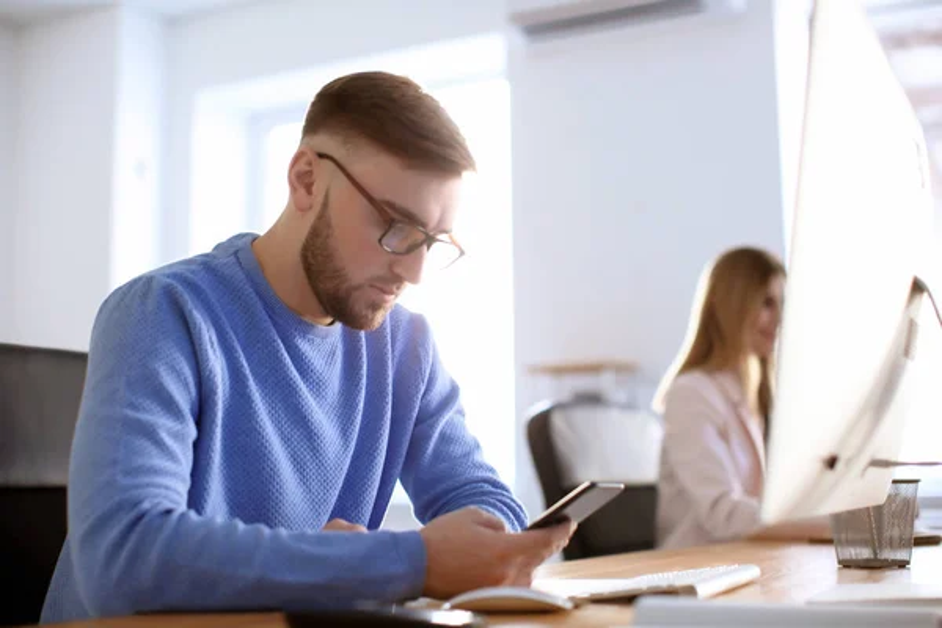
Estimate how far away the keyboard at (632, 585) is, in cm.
108.2
